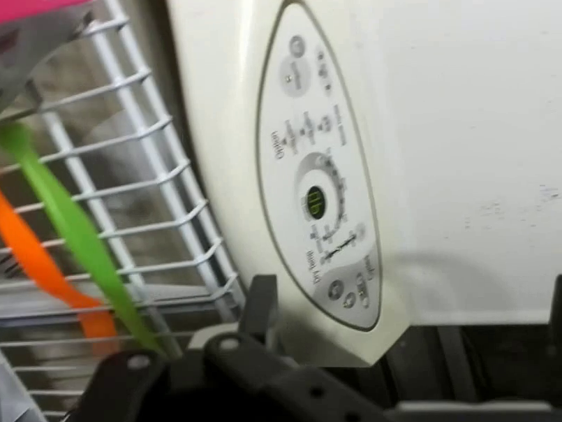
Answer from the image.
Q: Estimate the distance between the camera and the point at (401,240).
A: 0.581 m
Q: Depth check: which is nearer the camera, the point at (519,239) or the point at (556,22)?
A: The point at (556,22)
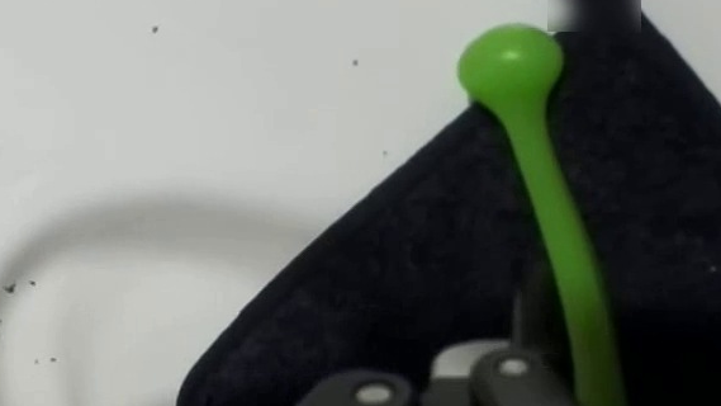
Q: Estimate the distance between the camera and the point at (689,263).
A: 0.188 m
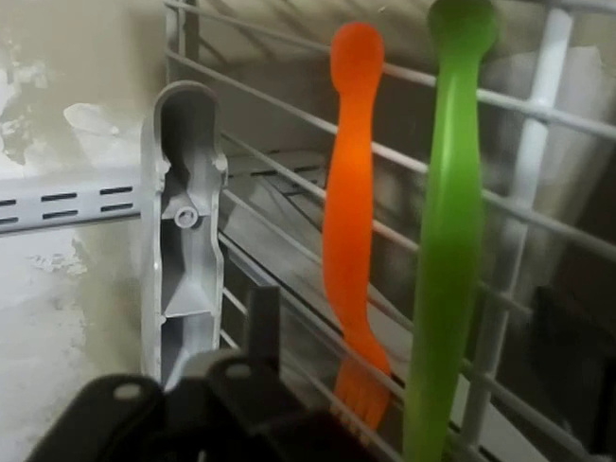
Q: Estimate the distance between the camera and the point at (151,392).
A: 0.112 m
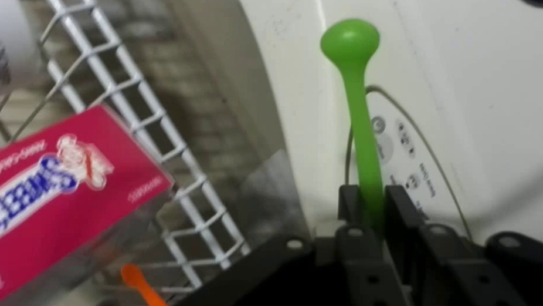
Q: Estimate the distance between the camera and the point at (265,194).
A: 0.754 m
